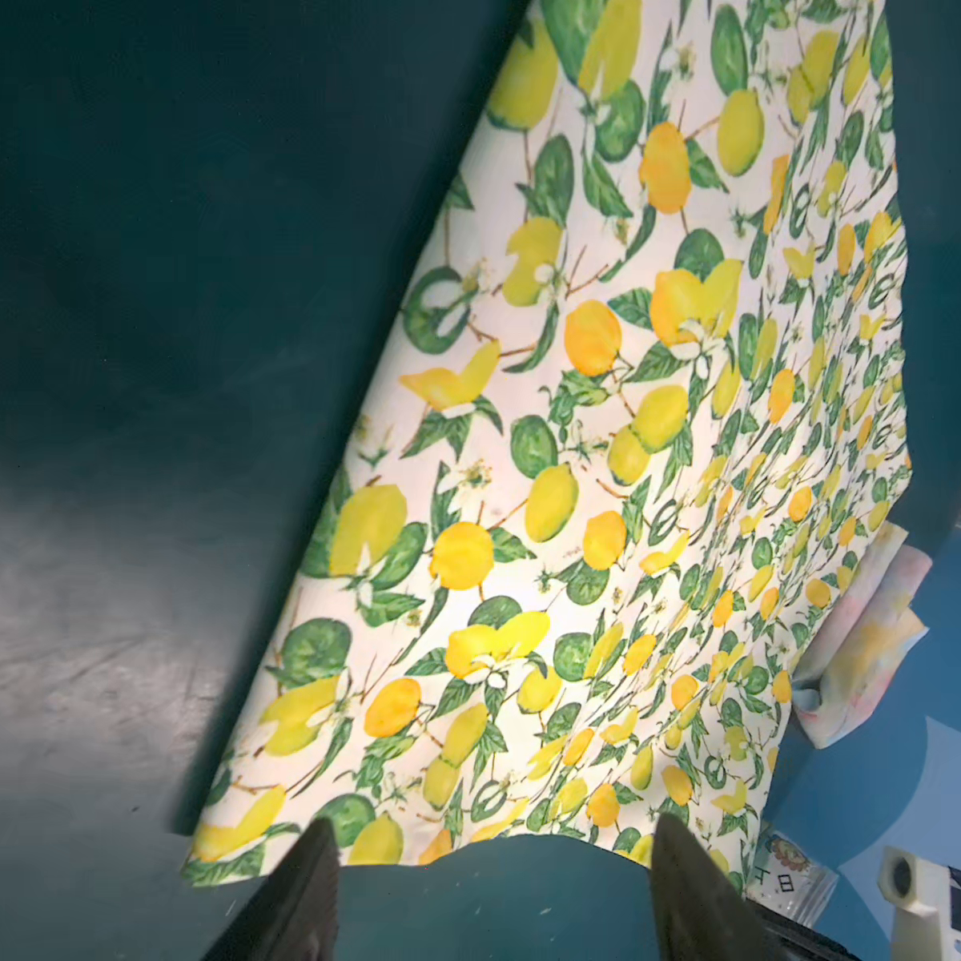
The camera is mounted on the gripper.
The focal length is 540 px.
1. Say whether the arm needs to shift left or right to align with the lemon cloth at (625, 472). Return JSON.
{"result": "right"}
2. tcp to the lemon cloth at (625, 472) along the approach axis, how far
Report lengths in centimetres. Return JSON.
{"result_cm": 13.0}
